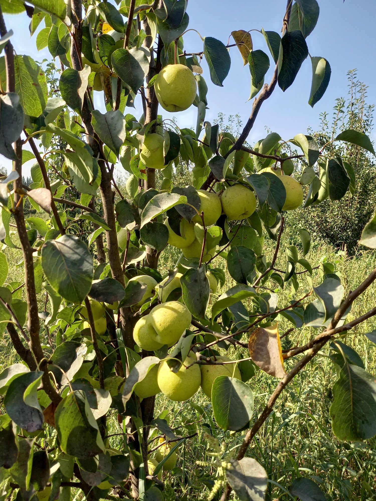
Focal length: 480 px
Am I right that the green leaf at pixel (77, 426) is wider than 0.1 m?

no

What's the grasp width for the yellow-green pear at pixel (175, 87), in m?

about 0.071 m

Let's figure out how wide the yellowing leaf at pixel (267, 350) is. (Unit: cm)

about 4.3 cm

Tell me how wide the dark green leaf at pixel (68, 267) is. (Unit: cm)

about 5.9 cm

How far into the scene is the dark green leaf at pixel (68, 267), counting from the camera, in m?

about 0.575 m

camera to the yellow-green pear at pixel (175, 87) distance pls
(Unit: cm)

about 79.9 cm

